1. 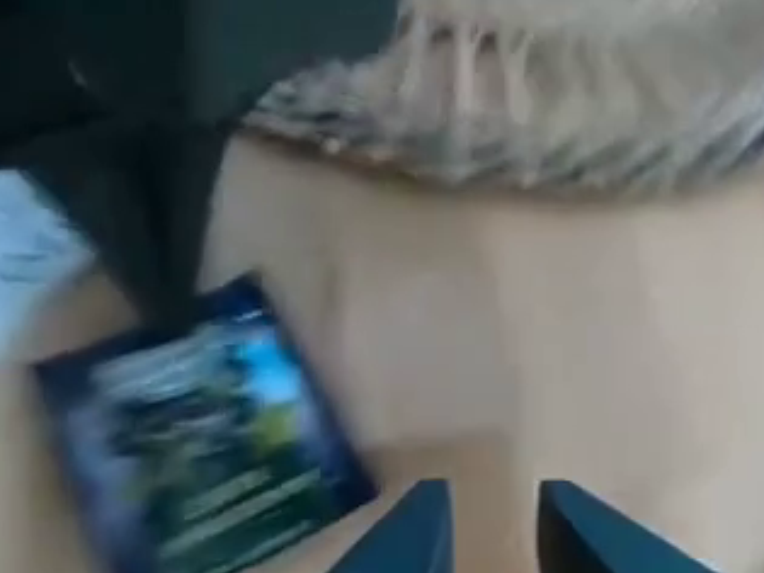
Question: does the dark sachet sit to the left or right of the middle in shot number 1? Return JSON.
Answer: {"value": "left"}

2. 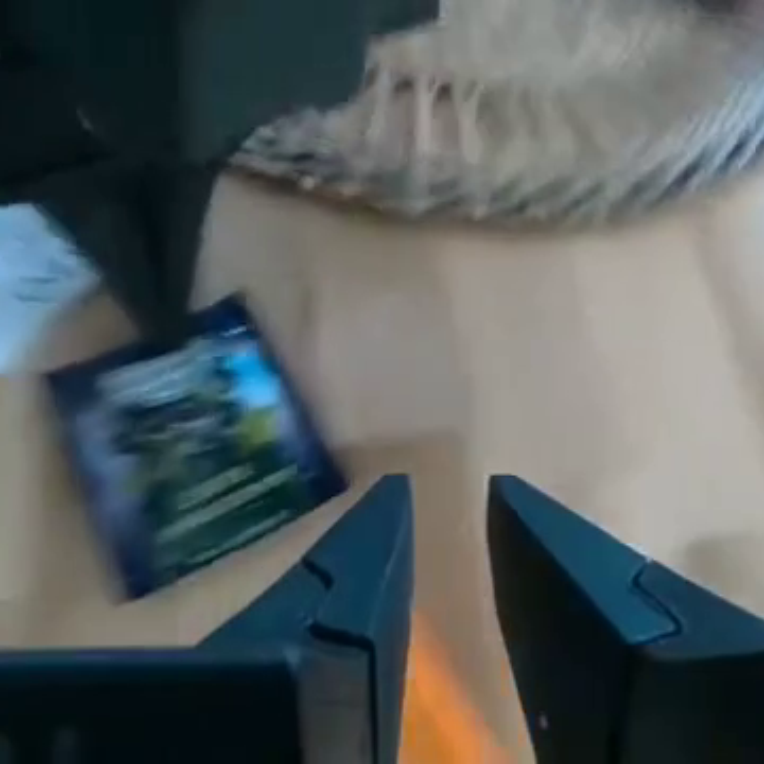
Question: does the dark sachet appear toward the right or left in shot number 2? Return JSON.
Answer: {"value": "left"}

